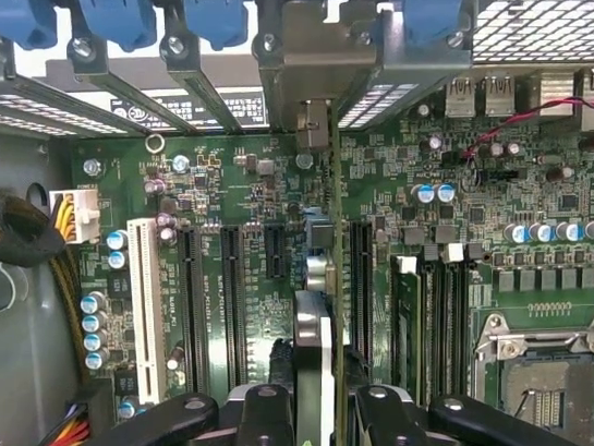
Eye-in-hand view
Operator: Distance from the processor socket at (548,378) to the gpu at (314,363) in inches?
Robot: Approximately 6.0 inches.
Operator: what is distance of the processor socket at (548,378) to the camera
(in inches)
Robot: Approximately 8.5 inches.
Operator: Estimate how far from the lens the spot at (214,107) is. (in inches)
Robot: Approximately 5.5 inches.
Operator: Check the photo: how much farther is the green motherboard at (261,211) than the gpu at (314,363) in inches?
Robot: Approximately 2.9 inches.
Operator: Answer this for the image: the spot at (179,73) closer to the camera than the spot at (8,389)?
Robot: Yes.
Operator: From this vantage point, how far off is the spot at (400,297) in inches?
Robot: Approximately 8.2 inches.
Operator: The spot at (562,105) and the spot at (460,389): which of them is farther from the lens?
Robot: The spot at (460,389).
